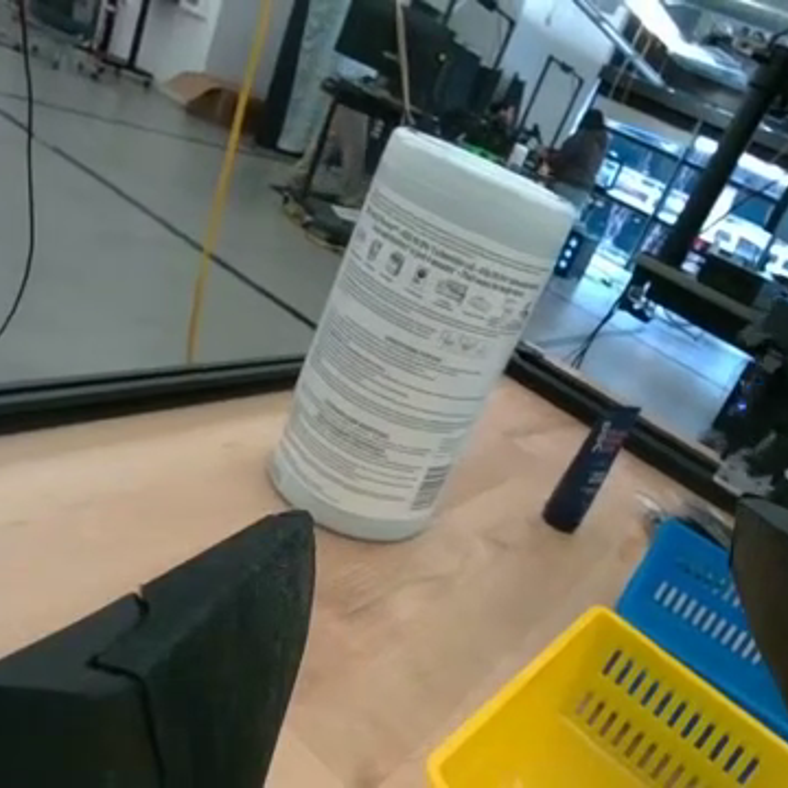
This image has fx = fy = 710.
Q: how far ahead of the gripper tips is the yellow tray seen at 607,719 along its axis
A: 0.163 m
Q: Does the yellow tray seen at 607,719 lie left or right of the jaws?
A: right
